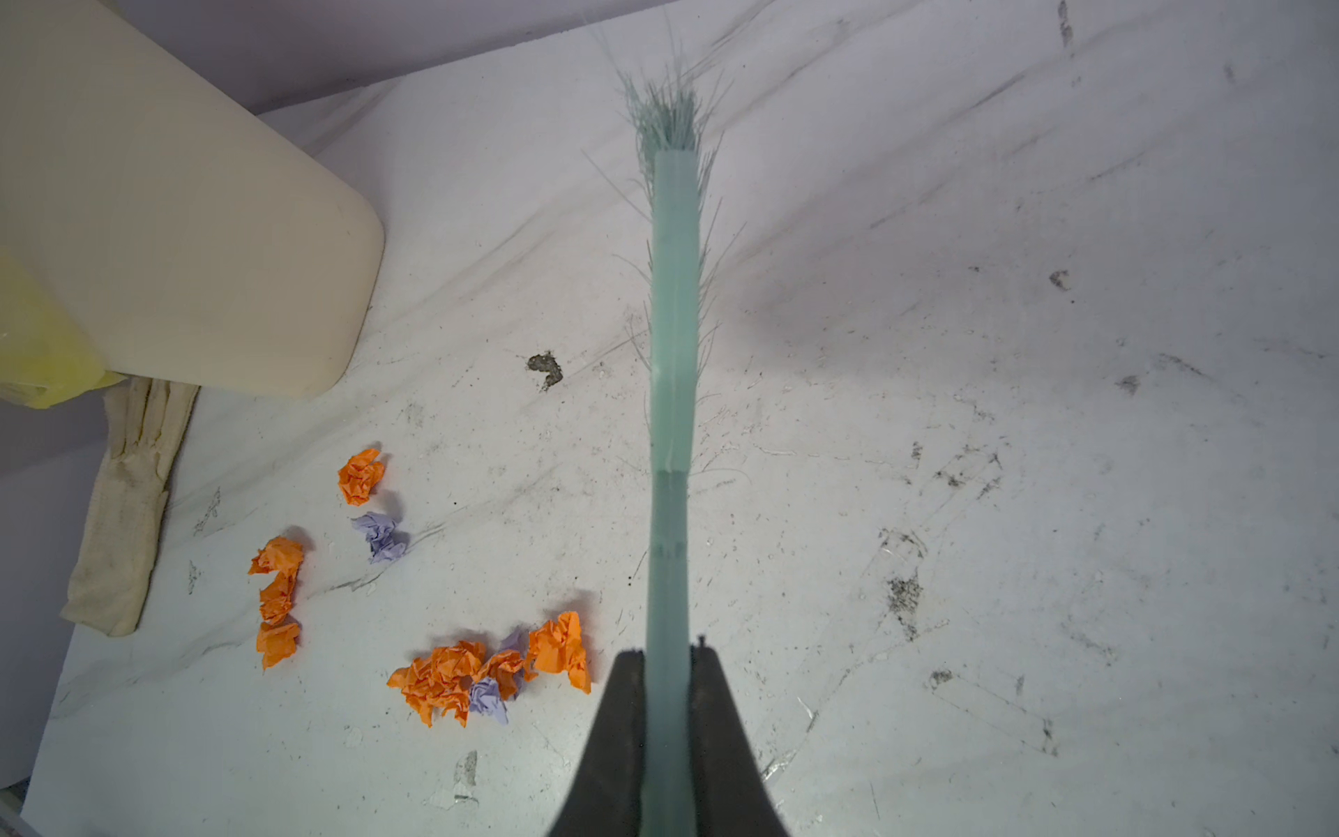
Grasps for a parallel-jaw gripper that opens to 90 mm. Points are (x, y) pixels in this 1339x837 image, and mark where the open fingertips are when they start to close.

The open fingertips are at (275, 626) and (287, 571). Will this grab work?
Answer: No

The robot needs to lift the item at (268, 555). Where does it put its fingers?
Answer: [[284, 528], [310, 568]]

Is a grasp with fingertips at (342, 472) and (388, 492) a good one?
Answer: Yes

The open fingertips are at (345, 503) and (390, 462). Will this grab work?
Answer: Yes

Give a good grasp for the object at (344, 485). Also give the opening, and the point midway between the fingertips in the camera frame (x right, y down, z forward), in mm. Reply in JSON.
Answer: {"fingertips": [[338, 519], [401, 453]], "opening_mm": 76, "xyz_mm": [-228, 60, 367]}

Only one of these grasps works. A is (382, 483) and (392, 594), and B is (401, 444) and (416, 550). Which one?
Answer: A

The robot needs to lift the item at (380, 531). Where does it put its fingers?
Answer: [[373, 565], [400, 508]]

